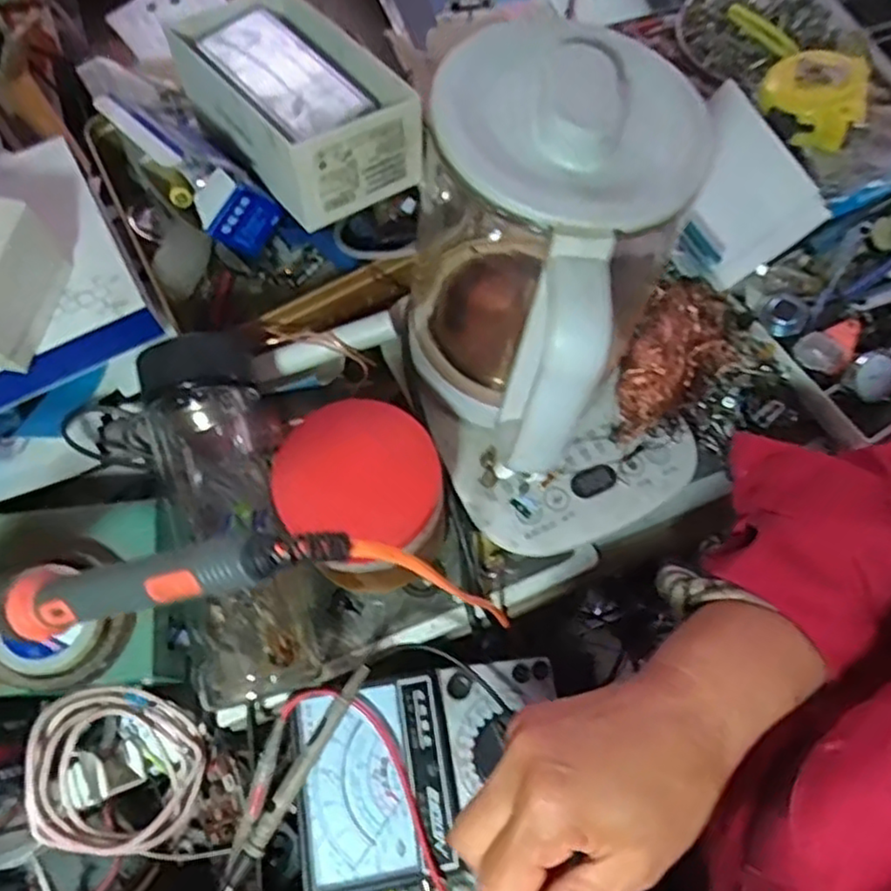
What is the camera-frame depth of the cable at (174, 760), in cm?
39.0
